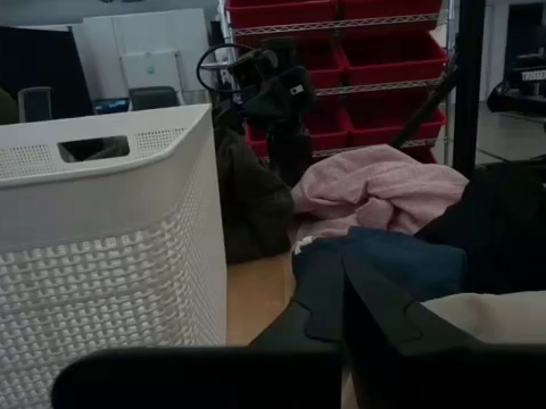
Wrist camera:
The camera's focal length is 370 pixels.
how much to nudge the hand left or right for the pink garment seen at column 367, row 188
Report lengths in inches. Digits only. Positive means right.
+2.6

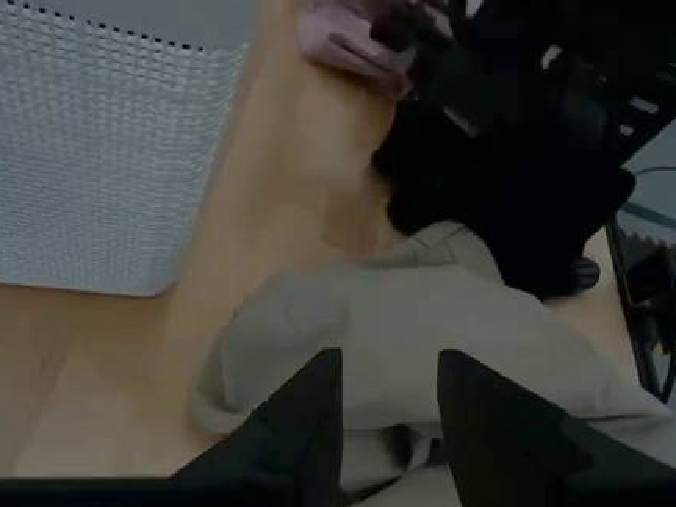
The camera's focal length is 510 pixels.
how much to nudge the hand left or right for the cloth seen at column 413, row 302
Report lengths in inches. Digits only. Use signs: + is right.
+0.8

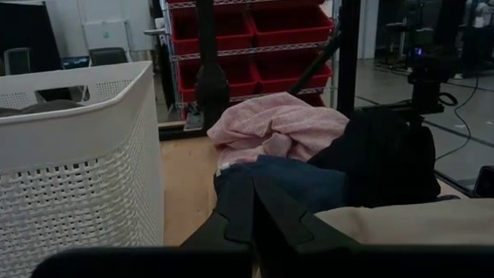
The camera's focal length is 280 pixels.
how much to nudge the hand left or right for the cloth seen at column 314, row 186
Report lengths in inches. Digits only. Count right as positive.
+3.3

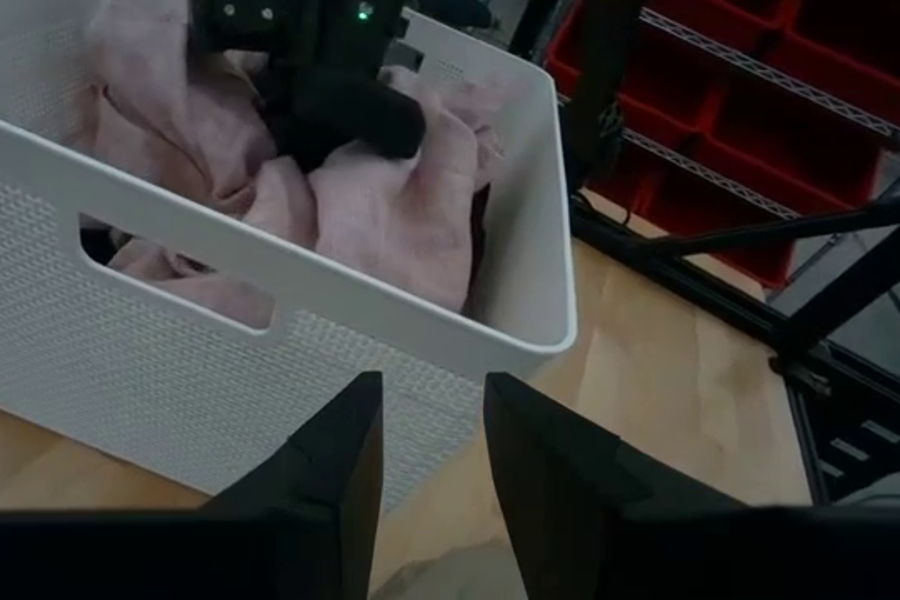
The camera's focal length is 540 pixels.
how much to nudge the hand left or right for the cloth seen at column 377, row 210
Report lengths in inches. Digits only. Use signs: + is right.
-0.6

